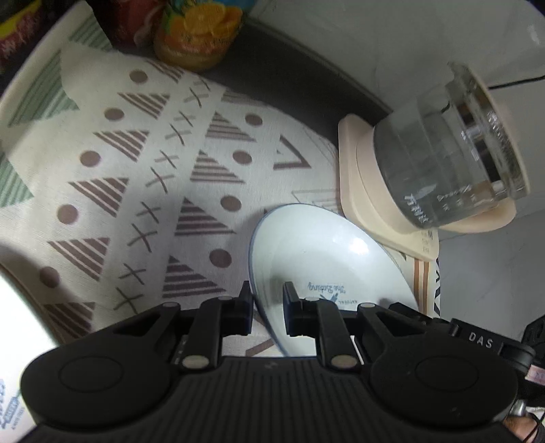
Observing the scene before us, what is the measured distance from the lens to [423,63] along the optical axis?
23.0cm

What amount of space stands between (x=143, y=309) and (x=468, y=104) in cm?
29.4

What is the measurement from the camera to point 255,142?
0.223m

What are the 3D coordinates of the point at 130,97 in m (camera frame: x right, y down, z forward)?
(-0.118, -0.110, 0.171)

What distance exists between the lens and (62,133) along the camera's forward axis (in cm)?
13.6

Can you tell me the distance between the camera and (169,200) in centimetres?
17.3

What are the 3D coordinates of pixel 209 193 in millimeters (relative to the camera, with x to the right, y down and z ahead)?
(-47, -26, 191)

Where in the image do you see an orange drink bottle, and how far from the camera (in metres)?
(201, 34), 0.164 metres

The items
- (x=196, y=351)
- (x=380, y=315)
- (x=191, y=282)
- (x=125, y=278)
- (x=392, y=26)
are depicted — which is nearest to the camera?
(x=196, y=351)

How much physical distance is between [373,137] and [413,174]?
66 millimetres

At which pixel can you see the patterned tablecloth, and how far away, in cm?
(143,191), 16.4 cm

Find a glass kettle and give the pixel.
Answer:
[446, 170]

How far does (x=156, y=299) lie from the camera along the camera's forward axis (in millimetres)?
151

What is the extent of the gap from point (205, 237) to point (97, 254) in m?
0.080

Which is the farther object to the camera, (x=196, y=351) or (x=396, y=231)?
(x=396, y=231)

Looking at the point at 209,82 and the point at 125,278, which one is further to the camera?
the point at 209,82

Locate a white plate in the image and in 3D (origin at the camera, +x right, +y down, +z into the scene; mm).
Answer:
[327, 259], at (48, 27, 206)

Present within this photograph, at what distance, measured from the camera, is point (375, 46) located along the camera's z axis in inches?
9.08

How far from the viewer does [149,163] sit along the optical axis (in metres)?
0.170

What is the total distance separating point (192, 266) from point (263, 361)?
12.3cm

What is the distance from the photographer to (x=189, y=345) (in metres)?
0.067
